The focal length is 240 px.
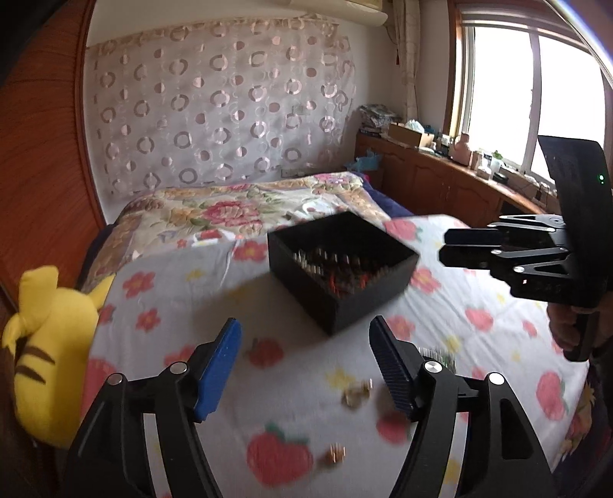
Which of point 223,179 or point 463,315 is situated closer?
point 463,315

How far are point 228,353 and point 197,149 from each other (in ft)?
6.555

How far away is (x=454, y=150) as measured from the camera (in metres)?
1.348

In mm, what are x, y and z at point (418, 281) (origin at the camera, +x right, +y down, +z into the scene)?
(153, 28, 294)

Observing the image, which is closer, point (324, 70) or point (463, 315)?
point (463, 315)

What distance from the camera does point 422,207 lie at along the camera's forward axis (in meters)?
1.560

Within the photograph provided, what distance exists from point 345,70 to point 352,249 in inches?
84.23

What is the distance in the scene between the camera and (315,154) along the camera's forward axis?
6.595ft

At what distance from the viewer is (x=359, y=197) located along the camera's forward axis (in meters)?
1.187

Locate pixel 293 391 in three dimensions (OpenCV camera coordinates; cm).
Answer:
(-1.0, 11.0, 17.6)

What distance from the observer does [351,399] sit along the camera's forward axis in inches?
6.70

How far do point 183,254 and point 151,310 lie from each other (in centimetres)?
11.4

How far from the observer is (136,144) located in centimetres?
136.4

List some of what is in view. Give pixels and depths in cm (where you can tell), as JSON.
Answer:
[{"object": "yellow striped plush toy", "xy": [50, 345]}, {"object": "rumpled floral quilt", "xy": [238, 207], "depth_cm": 107.0}, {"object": "black open box", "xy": [341, 264], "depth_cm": 27.3}]

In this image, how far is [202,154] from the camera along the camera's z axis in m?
1.677

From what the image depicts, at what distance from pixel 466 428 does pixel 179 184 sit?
2.171 metres

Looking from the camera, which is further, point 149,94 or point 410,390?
point 149,94

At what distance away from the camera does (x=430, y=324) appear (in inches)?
9.26
